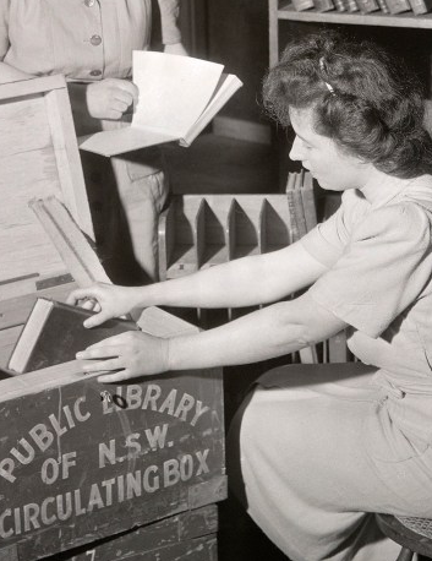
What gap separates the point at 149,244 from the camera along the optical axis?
3397 millimetres

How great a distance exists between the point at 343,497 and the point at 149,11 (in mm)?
1377

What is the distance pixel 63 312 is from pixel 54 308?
0.03 m

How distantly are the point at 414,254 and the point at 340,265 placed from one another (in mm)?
132

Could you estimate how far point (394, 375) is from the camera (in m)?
2.49

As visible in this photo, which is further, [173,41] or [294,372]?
[173,41]

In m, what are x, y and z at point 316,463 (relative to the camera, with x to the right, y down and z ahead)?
(0.19, 0.35, 2.60)

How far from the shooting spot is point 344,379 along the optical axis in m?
2.78

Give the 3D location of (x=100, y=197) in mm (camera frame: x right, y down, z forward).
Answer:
(-289, -208, 3362)

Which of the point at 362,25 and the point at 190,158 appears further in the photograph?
the point at 190,158

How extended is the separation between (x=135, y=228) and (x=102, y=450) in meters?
1.02

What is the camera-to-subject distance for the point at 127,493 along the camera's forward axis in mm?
2516

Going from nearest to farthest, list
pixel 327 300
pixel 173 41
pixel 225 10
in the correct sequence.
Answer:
pixel 327 300 < pixel 173 41 < pixel 225 10

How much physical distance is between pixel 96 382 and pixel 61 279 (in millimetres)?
519

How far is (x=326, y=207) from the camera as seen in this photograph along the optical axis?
3709 mm

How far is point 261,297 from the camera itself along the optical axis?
8.82ft

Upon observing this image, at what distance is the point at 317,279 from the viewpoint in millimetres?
2535

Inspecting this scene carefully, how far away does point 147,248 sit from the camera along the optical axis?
3.40 meters

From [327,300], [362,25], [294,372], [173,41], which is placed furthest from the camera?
[362,25]

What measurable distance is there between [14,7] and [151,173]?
52cm

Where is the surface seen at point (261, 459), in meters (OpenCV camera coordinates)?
(0.09, 0.36, 2.69)

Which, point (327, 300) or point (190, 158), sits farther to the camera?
point (190, 158)

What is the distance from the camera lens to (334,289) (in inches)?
91.9
